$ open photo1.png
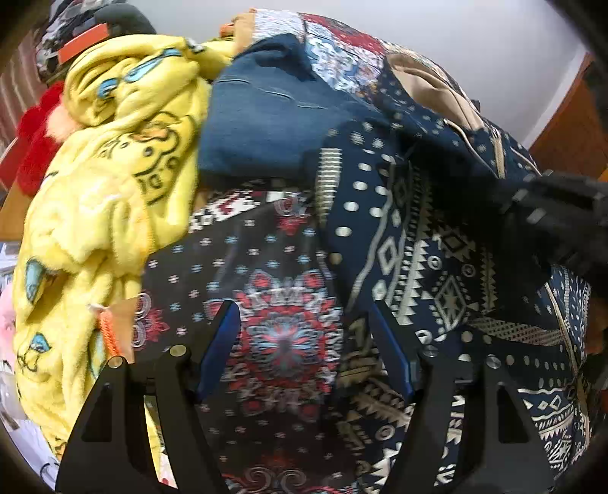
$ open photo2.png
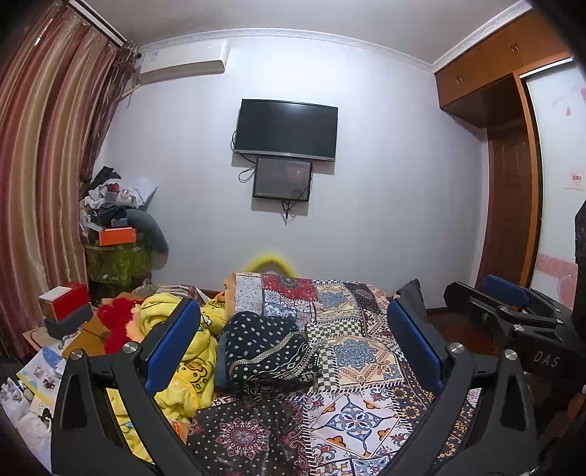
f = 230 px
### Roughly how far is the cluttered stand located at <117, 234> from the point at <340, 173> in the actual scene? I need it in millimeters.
1619 mm

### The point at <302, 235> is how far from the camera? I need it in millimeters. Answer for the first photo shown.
172 mm

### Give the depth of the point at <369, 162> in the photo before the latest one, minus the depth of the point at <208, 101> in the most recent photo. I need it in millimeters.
-1299 mm

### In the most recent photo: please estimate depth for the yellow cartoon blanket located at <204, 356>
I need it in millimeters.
481 mm

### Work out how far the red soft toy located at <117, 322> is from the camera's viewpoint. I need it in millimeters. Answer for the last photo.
463 mm

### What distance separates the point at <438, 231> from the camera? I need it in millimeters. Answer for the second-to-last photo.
164 mm

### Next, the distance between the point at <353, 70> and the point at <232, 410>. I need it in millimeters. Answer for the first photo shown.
554 mm

